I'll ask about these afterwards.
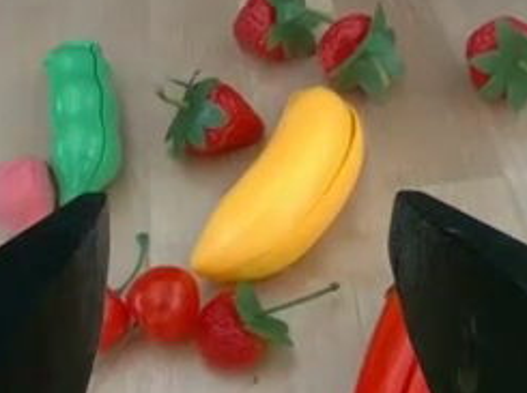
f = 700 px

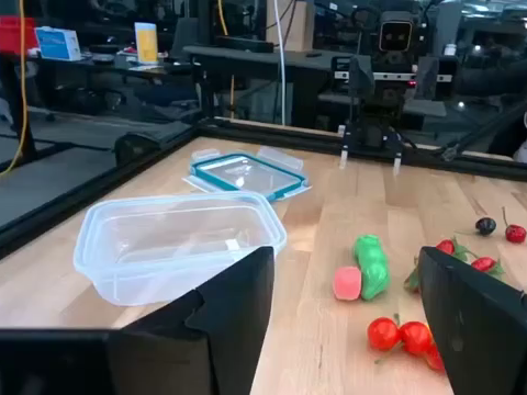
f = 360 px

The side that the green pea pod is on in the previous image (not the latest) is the left.
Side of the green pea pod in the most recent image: right.
